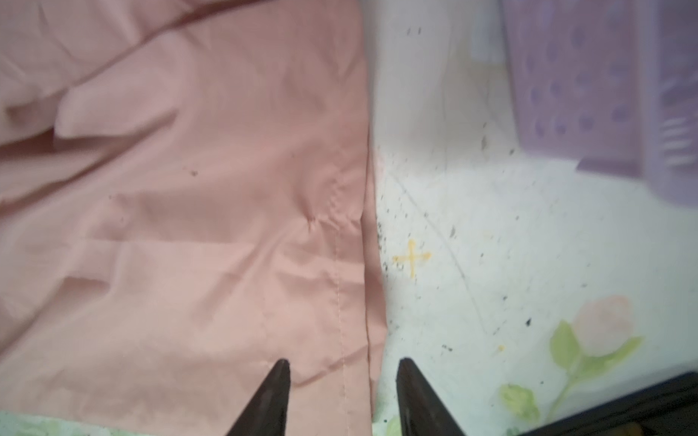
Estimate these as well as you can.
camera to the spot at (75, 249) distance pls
roughly 16.9 centimeters
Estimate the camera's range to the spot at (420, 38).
roughly 14.9 centimeters
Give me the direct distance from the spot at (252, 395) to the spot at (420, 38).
roughly 25.8 centimeters
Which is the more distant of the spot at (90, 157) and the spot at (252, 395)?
the spot at (252, 395)
